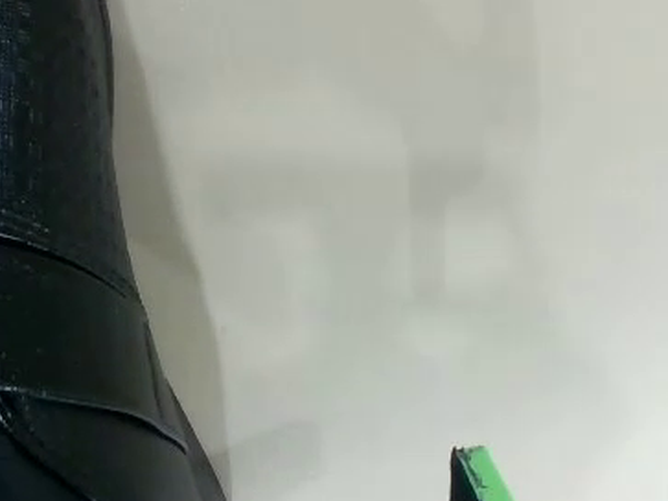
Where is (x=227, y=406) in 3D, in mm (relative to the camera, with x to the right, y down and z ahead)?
(-30, 45, 187)

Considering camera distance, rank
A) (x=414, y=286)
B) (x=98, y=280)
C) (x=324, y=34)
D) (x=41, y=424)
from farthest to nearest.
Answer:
1. (x=414, y=286)
2. (x=324, y=34)
3. (x=98, y=280)
4. (x=41, y=424)

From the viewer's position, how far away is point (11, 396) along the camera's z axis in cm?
8.5

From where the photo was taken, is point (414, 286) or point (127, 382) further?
point (414, 286)

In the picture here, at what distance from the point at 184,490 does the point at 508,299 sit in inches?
4.14

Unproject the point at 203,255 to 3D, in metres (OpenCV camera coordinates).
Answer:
(-0.034, 0.001, 0.173)

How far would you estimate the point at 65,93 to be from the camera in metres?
0.112

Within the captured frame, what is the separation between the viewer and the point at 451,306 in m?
0.184

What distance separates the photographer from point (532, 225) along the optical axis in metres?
0.180

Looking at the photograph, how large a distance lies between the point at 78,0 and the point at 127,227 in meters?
0.065

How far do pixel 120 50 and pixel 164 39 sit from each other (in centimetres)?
1.1

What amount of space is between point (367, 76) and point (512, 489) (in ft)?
0.453

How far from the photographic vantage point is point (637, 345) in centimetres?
19.5

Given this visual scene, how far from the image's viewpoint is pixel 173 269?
17.3 cm

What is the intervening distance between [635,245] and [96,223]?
14.9 cm

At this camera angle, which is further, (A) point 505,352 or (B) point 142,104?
(A) point 505,352

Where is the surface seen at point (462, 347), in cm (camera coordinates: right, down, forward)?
(3.7, 2.7, 18.8)

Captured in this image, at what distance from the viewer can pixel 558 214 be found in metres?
0.180

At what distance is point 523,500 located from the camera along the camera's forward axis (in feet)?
0.683

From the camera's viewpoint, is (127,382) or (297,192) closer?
(127,382)

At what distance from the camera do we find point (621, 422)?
8.00 inches

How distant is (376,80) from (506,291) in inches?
2.72

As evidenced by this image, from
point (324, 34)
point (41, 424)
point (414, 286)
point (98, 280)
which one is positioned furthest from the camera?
point (414, 286)
